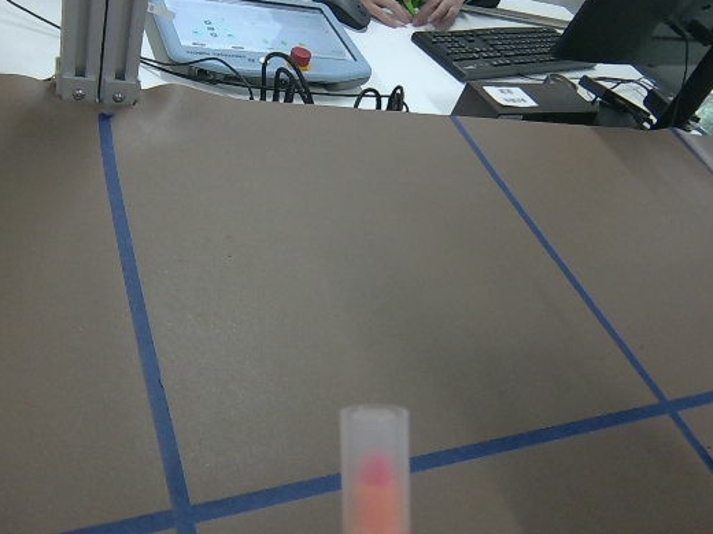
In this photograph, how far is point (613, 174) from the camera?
79.0 centimetres

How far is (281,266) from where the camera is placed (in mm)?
490

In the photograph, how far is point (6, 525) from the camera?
0.305 meters

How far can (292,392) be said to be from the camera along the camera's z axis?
0.414 meters

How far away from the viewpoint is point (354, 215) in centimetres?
56.3

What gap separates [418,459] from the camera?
41.4 centimetres

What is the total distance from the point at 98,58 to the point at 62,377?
11.16 inches

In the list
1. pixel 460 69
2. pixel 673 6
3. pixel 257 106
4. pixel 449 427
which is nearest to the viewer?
pixel 449 427

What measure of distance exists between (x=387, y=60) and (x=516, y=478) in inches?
31.01

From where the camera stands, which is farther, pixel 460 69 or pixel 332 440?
pixel 460 69

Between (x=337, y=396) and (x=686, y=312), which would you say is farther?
(x=686, y=312)

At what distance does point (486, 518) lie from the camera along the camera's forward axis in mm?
401

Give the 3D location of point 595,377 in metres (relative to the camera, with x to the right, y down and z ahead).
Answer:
(0.193, 0.089, 0.526)

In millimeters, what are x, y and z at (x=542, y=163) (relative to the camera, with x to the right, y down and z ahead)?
(216, -121, 748)

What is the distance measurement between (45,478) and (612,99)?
108.2cm

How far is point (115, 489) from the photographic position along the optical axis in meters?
0.335

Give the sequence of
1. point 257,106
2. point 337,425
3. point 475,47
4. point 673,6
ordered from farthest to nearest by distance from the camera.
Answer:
point 475,47
point 673,6
point 257,106
point 337,425

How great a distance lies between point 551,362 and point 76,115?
0.443 meters

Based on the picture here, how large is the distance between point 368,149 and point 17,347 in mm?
385

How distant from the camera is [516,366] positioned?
0.503 metres

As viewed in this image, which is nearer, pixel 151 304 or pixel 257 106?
pixel 151 304

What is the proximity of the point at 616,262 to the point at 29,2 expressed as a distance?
0.796m

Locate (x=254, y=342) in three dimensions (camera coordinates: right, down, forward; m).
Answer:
(-0.069, 0.052, 0.431)
